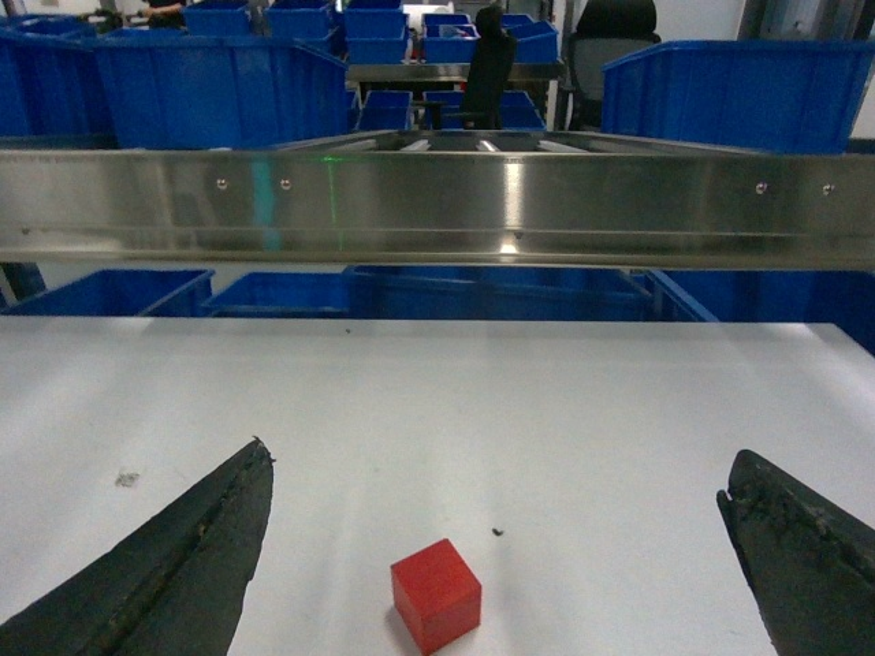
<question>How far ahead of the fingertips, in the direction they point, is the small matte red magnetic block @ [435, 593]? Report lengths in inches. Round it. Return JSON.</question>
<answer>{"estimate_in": 4}</answer>
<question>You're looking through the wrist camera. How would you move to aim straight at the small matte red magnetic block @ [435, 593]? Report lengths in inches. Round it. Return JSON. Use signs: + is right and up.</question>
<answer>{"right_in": -1, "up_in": -7}</answer>
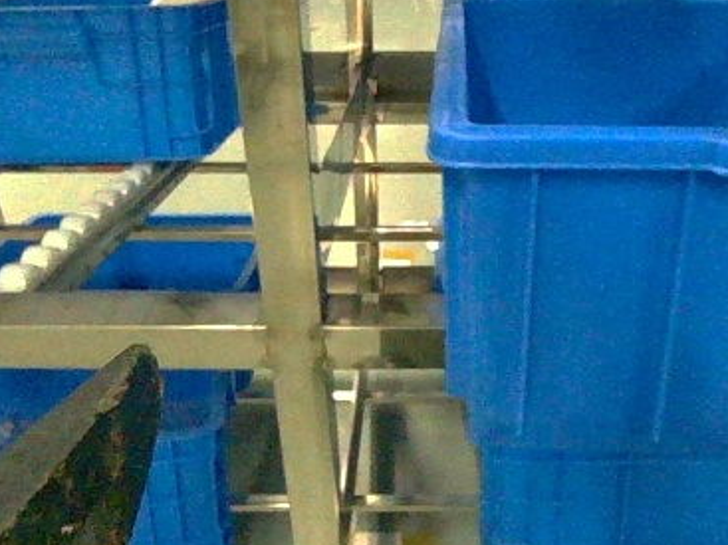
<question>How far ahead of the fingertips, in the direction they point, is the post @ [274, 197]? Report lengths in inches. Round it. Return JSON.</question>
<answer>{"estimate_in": 13}</answer>
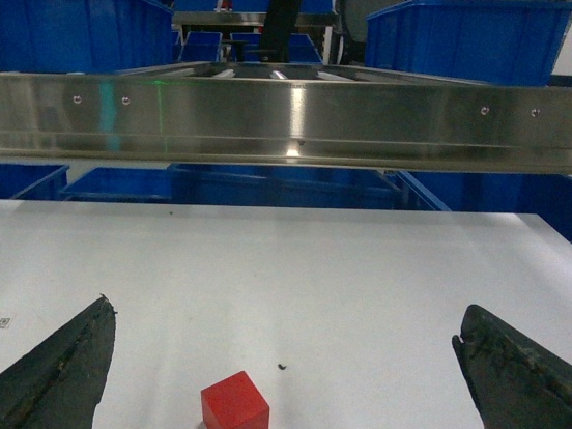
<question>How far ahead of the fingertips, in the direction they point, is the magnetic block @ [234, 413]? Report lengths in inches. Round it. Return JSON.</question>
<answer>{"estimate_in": 4}</answer>
